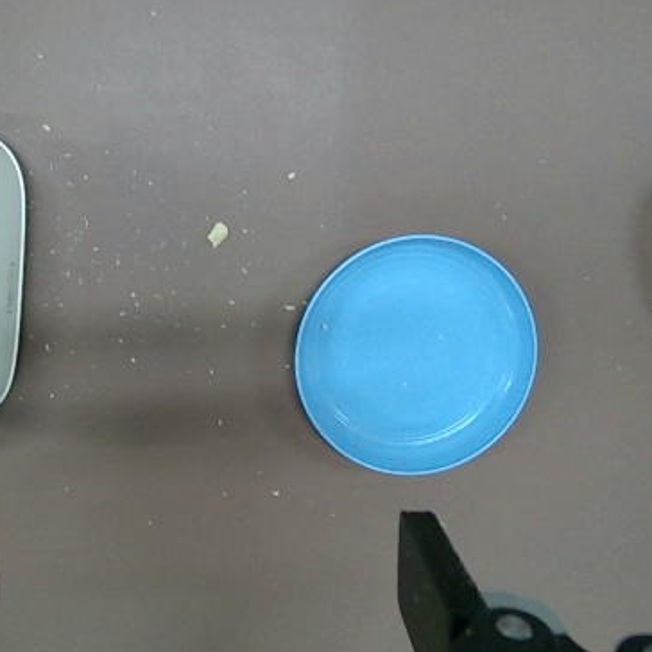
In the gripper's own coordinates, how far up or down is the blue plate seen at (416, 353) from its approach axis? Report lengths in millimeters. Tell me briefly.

Move 48 millimeters down.

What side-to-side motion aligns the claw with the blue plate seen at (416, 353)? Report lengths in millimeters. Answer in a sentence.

I need to move sideways to line up with the blue plate seen at (416, 353), and the move is 155 millimeters right.

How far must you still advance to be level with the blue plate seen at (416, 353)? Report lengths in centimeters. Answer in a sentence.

Along the tool axis, the blue plate seen at (416, 353) sits beyond the tool tip by 40.9 centimeters.

